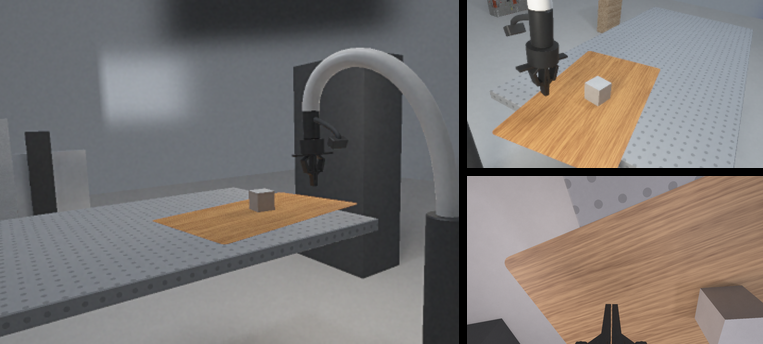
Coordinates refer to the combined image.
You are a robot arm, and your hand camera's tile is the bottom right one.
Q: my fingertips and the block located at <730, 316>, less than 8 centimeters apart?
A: no
